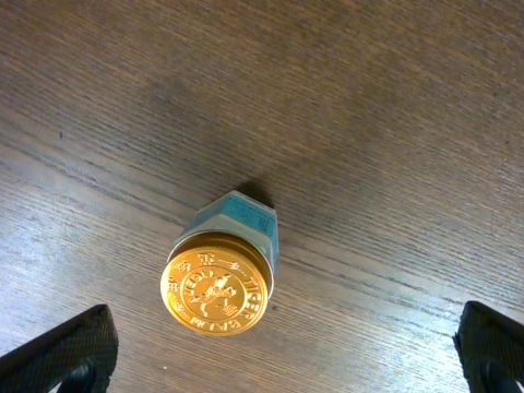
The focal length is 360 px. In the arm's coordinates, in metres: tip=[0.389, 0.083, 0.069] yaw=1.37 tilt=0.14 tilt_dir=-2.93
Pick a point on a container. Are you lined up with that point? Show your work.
Container: at (217, 278)
Spot straight below the gripper: (297, 214)
Gap right in the image ≈ -0.026 m
Gap up in the image ≈ -0.004 m
Image right, in the arm's axes = (cos(yaw), sin(yaw)) = (cos(1.37), sin(1.37)) = (0.199, 0.980)
Image up, in the arm's axes = (-sin(yaw), cos(yaw)) = (-0.980, 0.199)
Move = gap right × image right + gap up × image up = -0.026 × (0.199, 0.980) + (-0.004) × (-0.980, 0.199) = (-0.001, -0.026) m
Target = tip + move = (0.389, 0.083) + (-0.001, -0.026) = (0.388, 0.057) m
Length of the move = √((-0.001)² + (-0.026)²) = 0.026 m
Lined up (within 0.02 m)? 0.026 ≥ 0.02, so no
